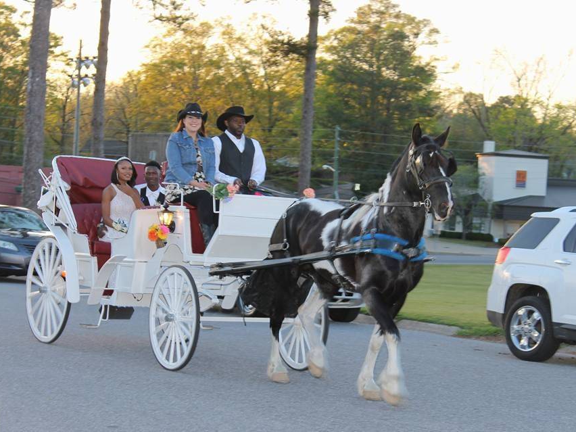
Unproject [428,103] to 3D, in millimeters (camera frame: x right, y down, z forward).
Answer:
(11051, -8841, 65991)

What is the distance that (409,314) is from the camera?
570 inches

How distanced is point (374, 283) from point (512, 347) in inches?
160

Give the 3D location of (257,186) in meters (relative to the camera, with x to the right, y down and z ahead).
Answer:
(-0.34, -0.33, 9.31)

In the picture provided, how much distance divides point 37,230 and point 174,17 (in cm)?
765

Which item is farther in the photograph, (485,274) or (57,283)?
(485,274)

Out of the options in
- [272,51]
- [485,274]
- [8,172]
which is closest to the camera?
[272,51]

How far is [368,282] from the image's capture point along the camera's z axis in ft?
22.8

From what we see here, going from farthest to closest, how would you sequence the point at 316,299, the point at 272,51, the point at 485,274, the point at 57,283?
the point at 485,274
the point at 272,51
the point at 57,283
the point at 316,299

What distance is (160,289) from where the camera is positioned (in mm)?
8532

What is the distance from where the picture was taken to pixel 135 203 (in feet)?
34.4

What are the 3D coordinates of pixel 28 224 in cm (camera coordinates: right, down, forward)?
(-637, 20, 2052)

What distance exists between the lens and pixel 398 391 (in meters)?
6.55

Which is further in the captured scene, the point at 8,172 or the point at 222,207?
the point at 8,172

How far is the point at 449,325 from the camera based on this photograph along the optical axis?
1322 centimetres

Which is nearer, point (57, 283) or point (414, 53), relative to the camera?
point (57, 283)

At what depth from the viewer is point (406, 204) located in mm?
6945

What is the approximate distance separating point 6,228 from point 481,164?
57718mm

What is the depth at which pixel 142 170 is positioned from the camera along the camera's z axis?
11658 millimetres

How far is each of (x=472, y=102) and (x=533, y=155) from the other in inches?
357

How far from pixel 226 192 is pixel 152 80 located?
59.1 metres

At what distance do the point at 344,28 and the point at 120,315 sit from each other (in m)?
58.6

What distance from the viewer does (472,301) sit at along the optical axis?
17966 millimetres
